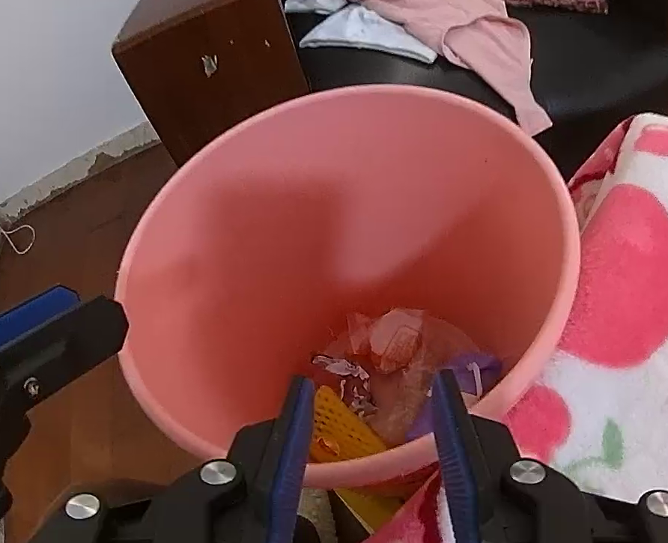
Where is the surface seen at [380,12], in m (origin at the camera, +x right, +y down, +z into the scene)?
(0.063, -0.383, 0.605)

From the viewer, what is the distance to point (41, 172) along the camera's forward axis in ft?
4.278

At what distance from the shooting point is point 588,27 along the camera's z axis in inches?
20.88

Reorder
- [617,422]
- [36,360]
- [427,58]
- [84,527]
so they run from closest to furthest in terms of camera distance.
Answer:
[84,527] < [36,360] < [617,422] < [427,58]

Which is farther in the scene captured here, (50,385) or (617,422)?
(617,422)

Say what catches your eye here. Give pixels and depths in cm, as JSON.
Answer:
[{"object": "purple face mask", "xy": [474, 368], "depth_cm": 33.8}, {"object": "pink bucket", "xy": [338, 98], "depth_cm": 26.8}]

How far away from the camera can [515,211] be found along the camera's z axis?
22.9 cm

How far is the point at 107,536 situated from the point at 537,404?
0.147 meters

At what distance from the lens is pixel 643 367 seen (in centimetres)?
15.8

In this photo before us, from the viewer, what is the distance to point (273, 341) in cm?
35.6

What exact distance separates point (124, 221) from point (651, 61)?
1.207m

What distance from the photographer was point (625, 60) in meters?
0.499

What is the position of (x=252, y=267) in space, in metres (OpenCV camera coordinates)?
(-0.057, -0.003, 0.321)

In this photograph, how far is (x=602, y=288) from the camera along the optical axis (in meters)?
0.174

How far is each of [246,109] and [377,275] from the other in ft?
0.828

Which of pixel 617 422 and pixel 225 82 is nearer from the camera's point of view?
pixel 617 422

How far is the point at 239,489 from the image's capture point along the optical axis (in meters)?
0.078

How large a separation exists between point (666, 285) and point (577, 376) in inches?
2.64
